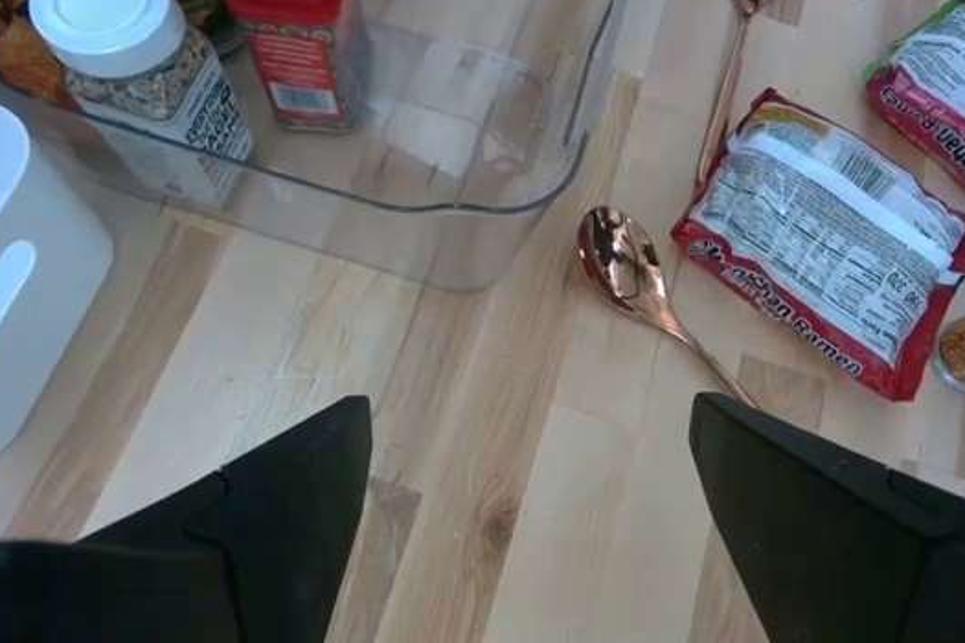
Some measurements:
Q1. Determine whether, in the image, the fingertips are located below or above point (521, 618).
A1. Above.

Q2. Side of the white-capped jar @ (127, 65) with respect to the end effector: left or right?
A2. Left.

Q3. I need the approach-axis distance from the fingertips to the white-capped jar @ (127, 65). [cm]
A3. 12.1 centimeters.

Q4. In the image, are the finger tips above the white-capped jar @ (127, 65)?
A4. No.

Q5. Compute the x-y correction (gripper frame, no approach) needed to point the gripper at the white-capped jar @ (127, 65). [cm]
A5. Left 13.3 centimeters, up 6.8 centimeters.

